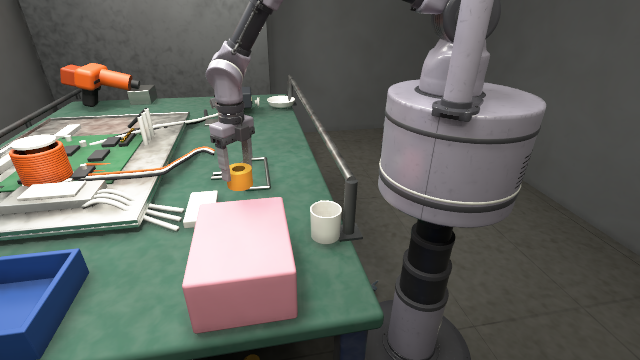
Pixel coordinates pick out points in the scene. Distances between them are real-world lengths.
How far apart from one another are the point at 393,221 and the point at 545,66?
1690 millimetres

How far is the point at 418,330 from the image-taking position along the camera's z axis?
1050 mm

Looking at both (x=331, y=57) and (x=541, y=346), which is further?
(x=331, y=57)

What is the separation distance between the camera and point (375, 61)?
3640 mm

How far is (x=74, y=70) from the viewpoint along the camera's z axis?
2.012 m

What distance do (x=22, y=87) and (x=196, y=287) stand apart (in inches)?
128.41

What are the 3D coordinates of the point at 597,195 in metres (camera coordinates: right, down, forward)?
(1.855, 0.104, 2.252)

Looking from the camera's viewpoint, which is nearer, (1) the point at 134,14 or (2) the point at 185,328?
(2) the point at 185,328

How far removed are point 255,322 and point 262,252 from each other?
148 mm

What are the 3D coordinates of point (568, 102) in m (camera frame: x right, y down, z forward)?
(1.774, -0.553, 2.404)

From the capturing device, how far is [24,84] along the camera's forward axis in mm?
2830

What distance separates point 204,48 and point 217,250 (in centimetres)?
277.2

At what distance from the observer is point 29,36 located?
294.7 cm

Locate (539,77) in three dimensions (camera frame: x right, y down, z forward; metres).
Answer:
(1.713, -0.800, 2.628)

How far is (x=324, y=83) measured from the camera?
3.644m

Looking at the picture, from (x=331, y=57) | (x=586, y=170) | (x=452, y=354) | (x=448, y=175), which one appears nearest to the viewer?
(x=448, y=175)

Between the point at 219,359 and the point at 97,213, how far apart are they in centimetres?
79.8

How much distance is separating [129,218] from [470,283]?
5.444 feet

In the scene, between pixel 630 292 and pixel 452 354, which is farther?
pixel 630 292

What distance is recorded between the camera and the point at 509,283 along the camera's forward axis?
1819 millimetres

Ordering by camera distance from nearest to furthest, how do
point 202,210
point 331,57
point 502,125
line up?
point 502,125 → point 202,210 → point 331,57

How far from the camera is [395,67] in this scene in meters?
3.714

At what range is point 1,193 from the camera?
1139 millimetres
